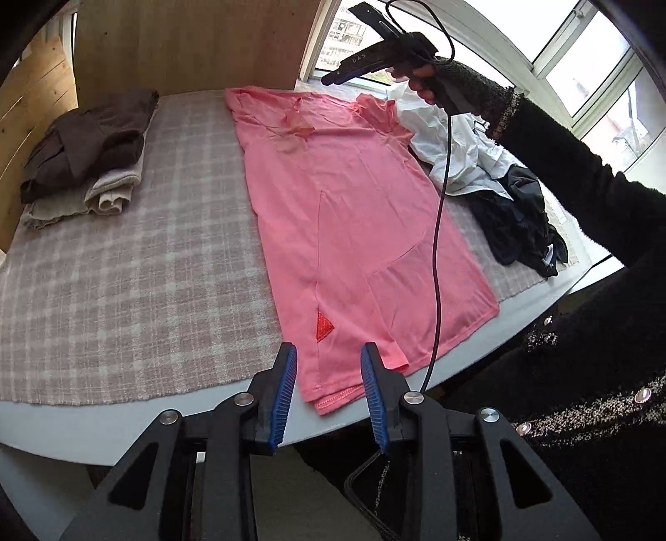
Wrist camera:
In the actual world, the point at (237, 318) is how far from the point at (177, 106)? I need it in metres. 0.49 metres
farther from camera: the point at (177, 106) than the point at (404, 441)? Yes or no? yes
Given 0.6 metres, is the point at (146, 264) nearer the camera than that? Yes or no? yes
